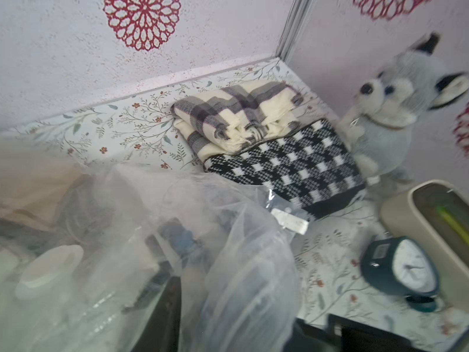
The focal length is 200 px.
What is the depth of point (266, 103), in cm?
44.1
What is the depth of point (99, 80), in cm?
48.6
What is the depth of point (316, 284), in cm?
32.8
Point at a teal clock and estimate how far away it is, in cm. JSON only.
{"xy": [399, 271], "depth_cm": 29.9}
